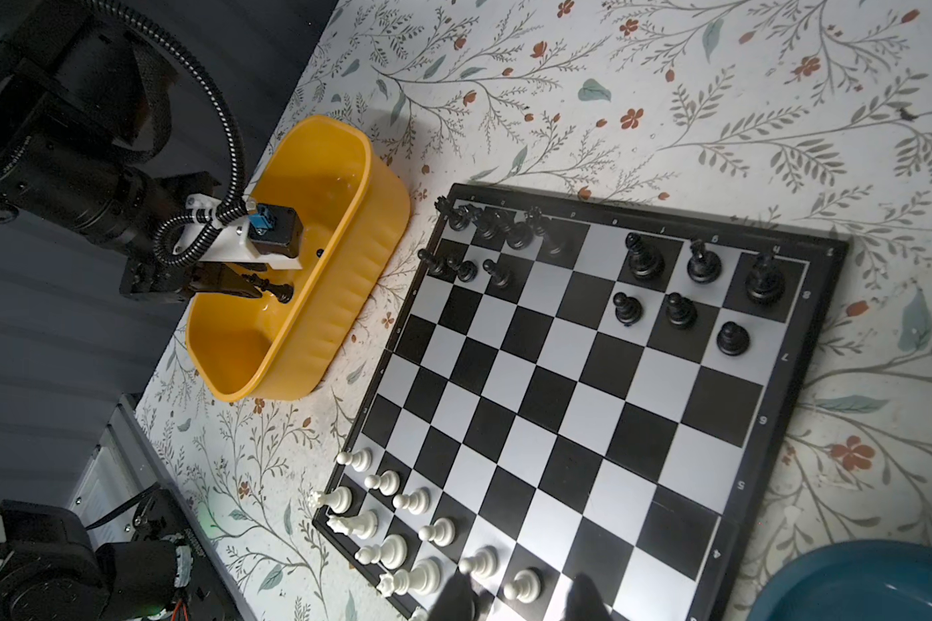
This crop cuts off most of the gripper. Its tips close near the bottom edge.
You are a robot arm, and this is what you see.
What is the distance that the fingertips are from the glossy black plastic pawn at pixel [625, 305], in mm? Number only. 185
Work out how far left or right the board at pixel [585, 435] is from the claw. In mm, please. 40 to the right
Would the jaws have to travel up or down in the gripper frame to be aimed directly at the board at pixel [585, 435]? down
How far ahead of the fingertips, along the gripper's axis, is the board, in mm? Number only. 151
